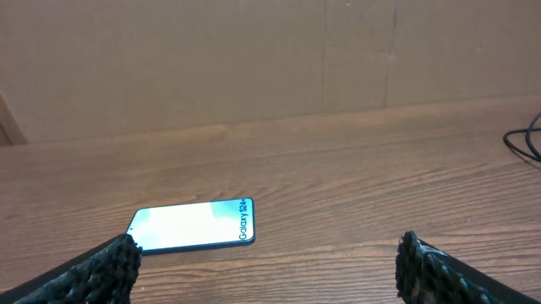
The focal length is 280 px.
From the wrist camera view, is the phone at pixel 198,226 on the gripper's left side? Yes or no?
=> Yes
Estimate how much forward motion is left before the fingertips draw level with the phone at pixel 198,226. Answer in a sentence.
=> To be level with the phone at pixel 198,226, the gripper must still advance 19.2 cm.
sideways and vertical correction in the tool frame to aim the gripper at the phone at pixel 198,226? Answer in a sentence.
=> The sideways and vertical offset from the gripper's axis to the phone at pixel 198,226 is 9.0 cm to the left and 15.9 cm down.
